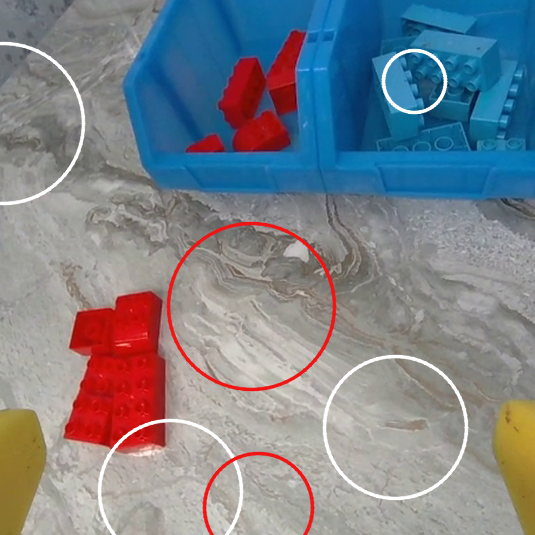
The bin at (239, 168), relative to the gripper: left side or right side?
Hmm, left.
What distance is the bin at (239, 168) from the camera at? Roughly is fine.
About 36 centimetres from the camera.
